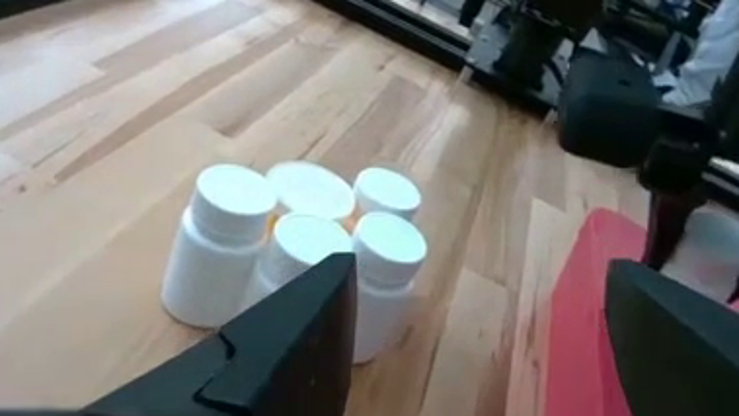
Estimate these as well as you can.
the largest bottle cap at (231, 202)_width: 0.03 meters
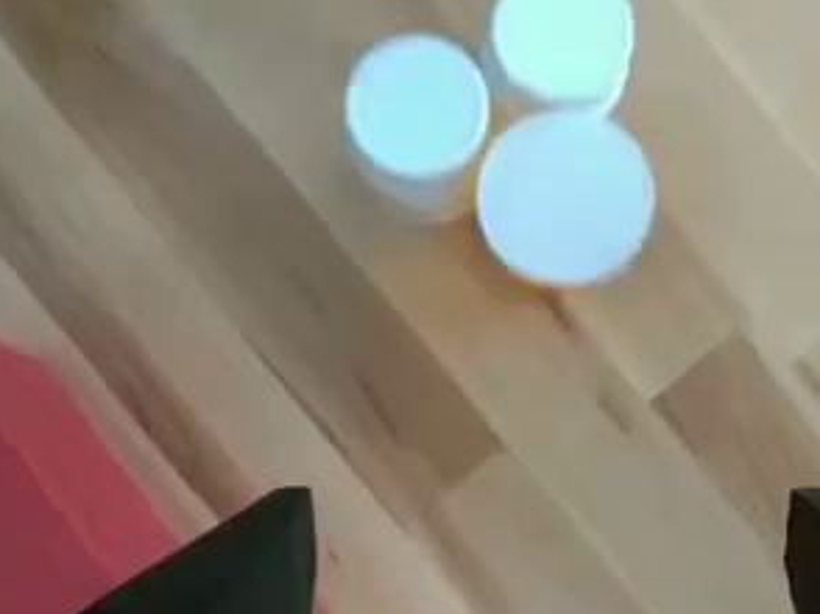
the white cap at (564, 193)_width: 0.04 meters
